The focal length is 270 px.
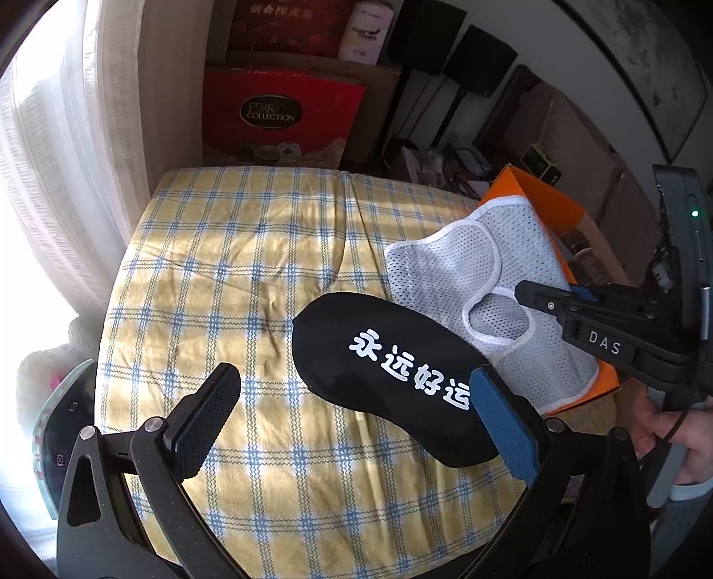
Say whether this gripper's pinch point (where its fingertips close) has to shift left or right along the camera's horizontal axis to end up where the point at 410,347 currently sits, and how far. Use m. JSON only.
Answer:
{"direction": "right", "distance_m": 0.040}

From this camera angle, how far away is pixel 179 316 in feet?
0.568

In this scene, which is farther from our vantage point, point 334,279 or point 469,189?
point 469,189

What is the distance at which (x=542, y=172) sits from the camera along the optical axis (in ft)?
2.013

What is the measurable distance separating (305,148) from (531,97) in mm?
892

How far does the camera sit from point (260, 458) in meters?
0.139

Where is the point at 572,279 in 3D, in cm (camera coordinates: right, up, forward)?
(19.5, 0.6, 18.9)

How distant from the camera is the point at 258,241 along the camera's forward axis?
226mm

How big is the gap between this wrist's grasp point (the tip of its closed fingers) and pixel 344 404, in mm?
51

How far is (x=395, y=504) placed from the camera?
0.456 feet

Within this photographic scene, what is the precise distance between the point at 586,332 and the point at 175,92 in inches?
18.76

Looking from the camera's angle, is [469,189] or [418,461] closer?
[418,461]

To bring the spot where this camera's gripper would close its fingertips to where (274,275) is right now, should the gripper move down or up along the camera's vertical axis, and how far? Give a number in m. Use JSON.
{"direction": "up", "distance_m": 0.043}

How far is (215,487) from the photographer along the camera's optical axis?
119mm

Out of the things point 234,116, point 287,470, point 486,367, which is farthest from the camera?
point 234,116

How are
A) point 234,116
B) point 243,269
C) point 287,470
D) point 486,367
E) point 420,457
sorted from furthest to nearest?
point 234,116 → point 243,269 → point 420,457 → point 287,470 → point 486,367

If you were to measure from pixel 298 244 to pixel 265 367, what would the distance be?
4.38 inches

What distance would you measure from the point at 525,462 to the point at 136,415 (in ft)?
0.693

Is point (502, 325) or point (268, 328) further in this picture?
point (502, 325)

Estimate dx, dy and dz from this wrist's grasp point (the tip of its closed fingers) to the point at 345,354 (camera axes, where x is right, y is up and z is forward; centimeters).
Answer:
(-0.6, -1.0, 4.6)

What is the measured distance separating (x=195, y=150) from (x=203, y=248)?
0.260 meters

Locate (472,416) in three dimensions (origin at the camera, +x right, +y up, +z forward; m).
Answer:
(0.080, -0.089, 0.160)

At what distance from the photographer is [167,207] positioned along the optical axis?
22.0cm

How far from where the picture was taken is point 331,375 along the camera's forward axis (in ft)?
0.554

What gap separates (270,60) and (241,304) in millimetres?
488

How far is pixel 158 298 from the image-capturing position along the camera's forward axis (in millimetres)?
173

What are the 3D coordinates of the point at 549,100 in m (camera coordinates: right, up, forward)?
(0.692, 0.659, 0.618)
